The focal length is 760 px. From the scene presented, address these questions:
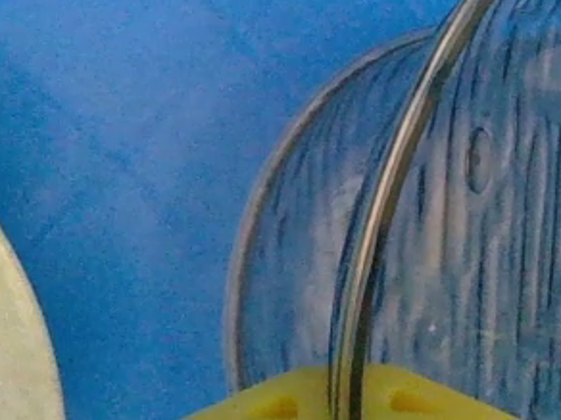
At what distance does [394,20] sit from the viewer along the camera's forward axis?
0.17 m

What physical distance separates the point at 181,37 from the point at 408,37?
51mm

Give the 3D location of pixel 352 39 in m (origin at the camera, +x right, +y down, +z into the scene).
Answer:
(0.016, -0.037, 0.162)

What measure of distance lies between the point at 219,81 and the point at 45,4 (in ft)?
0.12

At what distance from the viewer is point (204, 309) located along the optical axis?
153mm

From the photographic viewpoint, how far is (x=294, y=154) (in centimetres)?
15.6

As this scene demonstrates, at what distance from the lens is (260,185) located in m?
0.15

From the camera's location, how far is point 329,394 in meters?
0.08

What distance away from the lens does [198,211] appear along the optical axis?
15.1 cm

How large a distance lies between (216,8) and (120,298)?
0.193 ft

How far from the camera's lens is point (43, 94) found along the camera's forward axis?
5.38 inches

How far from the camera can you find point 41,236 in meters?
0.14

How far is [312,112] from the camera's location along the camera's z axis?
0.520 ft

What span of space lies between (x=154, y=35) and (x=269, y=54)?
0.080ft

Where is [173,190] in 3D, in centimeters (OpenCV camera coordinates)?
(-2.0, -0.4, 14.8)

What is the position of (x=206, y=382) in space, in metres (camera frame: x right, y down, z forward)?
(-0.014, 0.033, 0.154)
